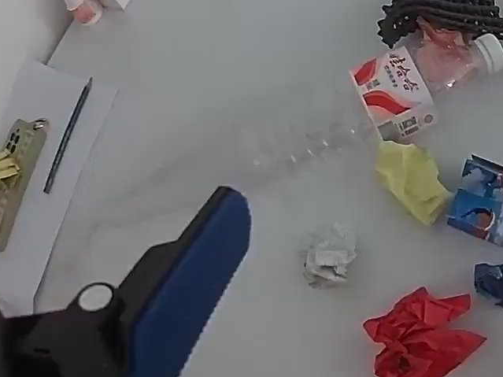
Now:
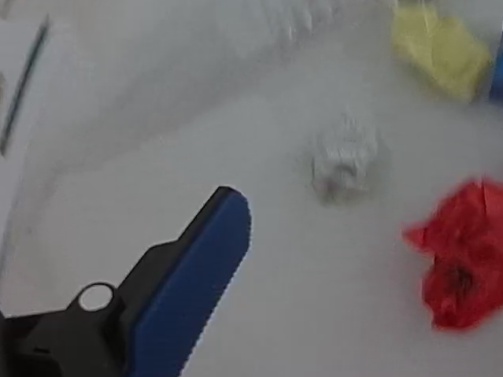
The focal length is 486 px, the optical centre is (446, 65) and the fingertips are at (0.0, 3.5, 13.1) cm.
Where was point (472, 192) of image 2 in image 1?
[415, 303]
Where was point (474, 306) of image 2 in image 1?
out of view
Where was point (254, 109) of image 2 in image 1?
[262, 205]
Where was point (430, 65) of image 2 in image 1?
[403, 194]
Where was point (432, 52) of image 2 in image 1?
[405, 183]
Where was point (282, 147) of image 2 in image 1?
[281, 240]
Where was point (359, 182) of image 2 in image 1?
[340, 276]
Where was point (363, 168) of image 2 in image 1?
[343, 267]
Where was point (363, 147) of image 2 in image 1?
[345, 252]
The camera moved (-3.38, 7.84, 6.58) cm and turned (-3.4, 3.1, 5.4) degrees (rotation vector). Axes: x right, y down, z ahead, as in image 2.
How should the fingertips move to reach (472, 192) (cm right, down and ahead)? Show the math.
In image 1: (415, 303)
Lens distortion: too large to triangulate
Depth ~ 23.3 cm
Right of the camera = (x - centre x) * depth / focal length = (472 - 446) * 23.3 / 486 = 1.2 cm
Down from the camera = (y - centre y) * depth / focal length = (192 - 65) * 23.3 / 486 = 6.1 cm
Offset = (right, down, depth) - fingertips = (1.2, 6.1, 23.3) - (0.0, 3.5, 13.1) = (1.2, 2.6, 10.2) cm
Is that point where the fingertips would close? no
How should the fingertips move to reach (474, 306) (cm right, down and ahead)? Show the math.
In image 1: out of view, so can't triangulate
Depth ~ 21.8 cm
Right of the camera ~ 1.4 cm
Down from the camera ~ 11.9 cm
Offset = (right, down, depth) - fingertips = (1.4, 11.9, 21.8) - (0.0, 3.5, 13.1) = (1.4, 8.4, 8.7) cm
Is that point where the fingertips would close? no
